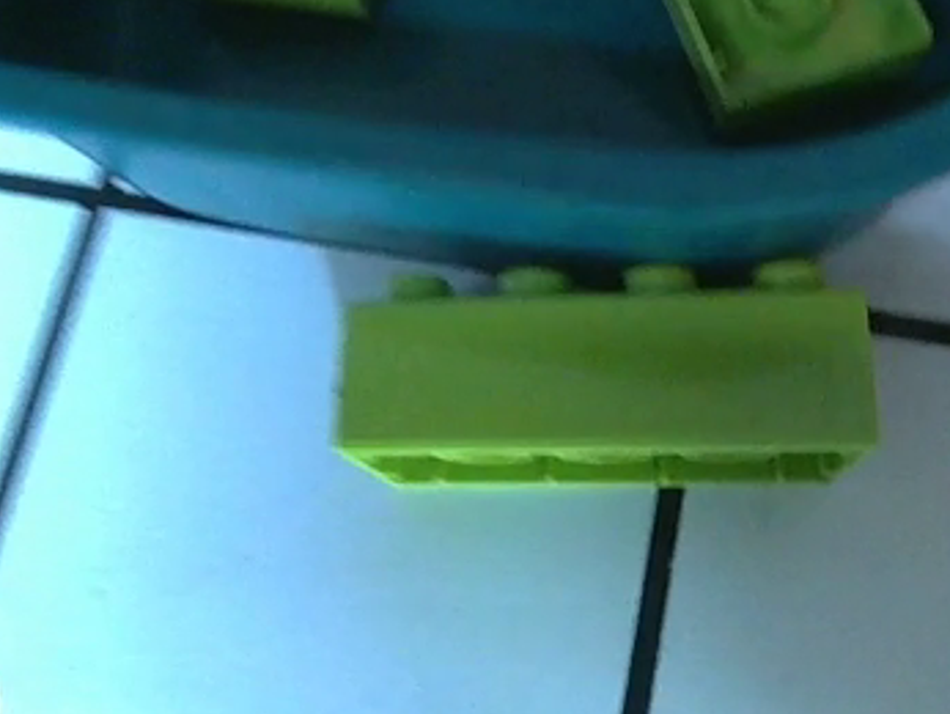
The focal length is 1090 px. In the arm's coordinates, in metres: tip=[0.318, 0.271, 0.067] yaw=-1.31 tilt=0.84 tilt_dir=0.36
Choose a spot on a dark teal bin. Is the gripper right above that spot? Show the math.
Dark teal bin: pixel (446, 157)
Where the gripper would land: (569, 672)
Gap right in the image ≈ -0.006 m
Gap up in the image ≈ 0.045 m
Image right, in the arm's axes = (cos(yaw), sin(yaw)) = (cos(-1.31), sin(-1.31)) = (0.258, -0.966)
Image up, in the arm's axes = (-sin(yaw), cos(yaw)) = (0.966, 0.258)
Move = gap right * image right + gap up * image up = -0.006 * (0.258, -0.966) + 0.045 * (0.966, 0.258) = (0.042, 0.017) m
New position = tip + move = (0.318, 0.271) + (0.042, 0.017) = (0.360, 0.288) m
Distance to move = sqrt(0.042^2 + 0.017^2) = 0.045 m
Lined up (within 0.02 m)? 0.045 >= 0.02, so no
